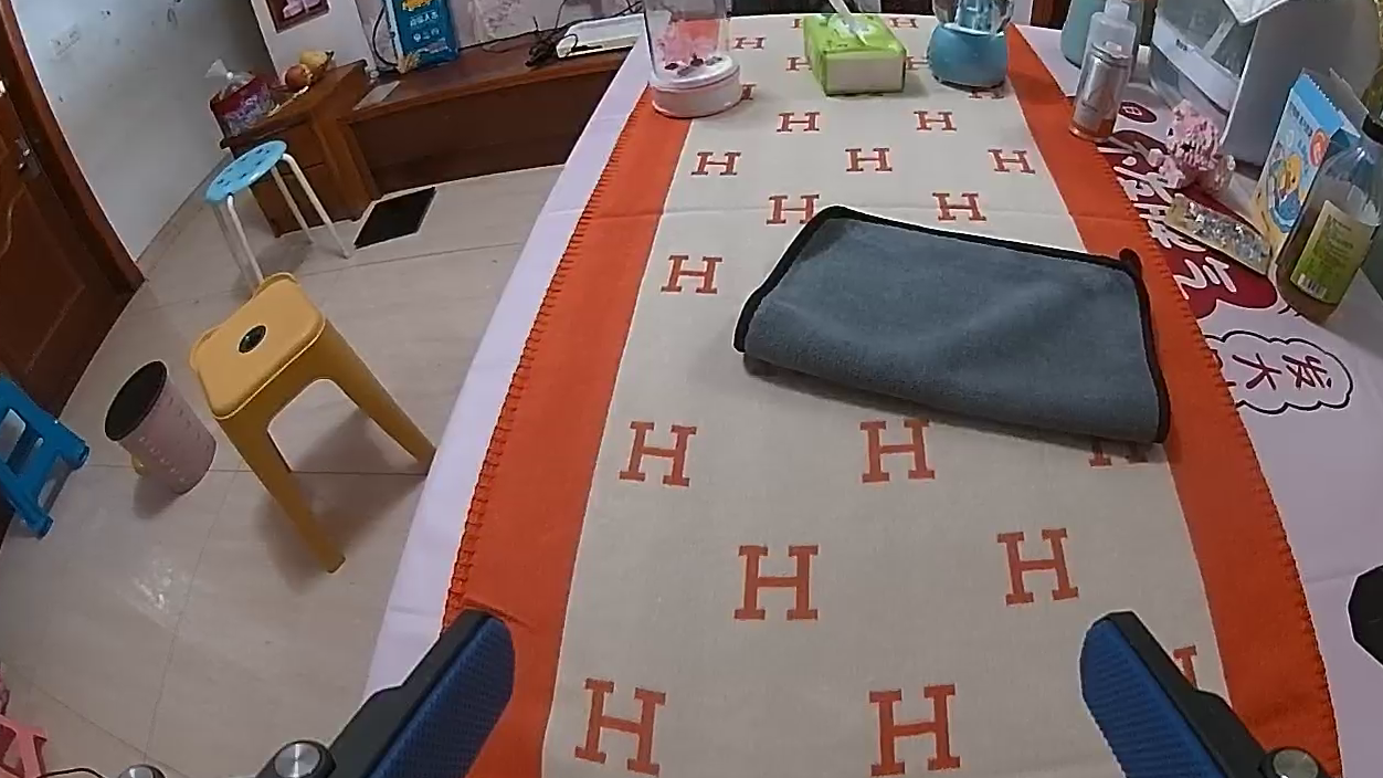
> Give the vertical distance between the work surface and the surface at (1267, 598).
about 0 mm
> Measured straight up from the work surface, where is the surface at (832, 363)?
about 21 mm
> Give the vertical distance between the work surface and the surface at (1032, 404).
about 19 mm
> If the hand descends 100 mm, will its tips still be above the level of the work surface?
yes
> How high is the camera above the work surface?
about 343 mm
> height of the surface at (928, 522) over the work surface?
about 0 mm
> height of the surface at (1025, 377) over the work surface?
about 17 mm
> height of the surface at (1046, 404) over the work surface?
about 20 mm
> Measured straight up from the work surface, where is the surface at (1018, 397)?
about 20 mm
